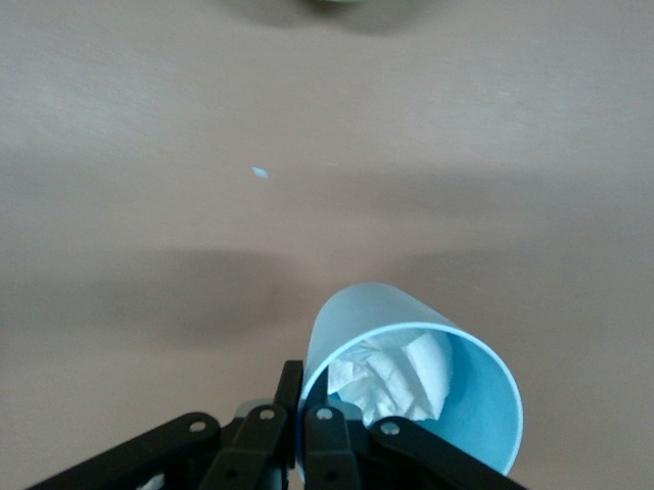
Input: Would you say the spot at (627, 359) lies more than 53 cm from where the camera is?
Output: Nope
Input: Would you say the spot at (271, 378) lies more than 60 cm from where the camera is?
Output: Nope
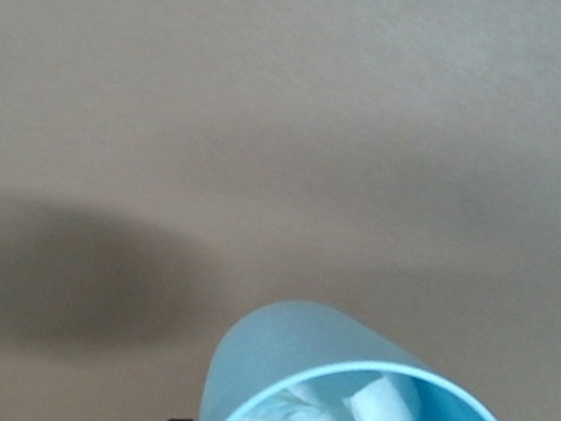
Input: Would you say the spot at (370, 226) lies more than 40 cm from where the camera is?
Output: Nope
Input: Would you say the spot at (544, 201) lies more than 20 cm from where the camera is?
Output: Yep
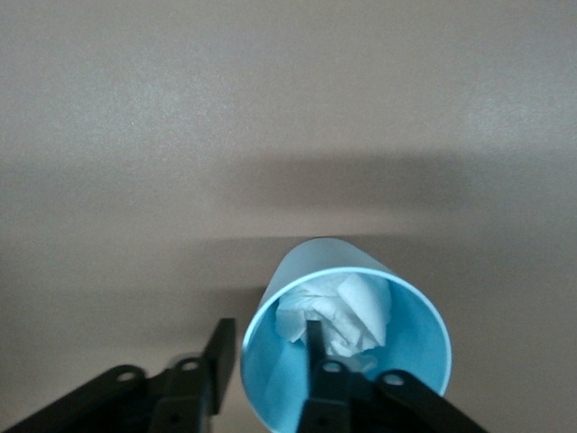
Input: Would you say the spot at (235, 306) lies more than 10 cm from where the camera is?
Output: Yep
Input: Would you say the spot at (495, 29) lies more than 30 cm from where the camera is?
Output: Nope
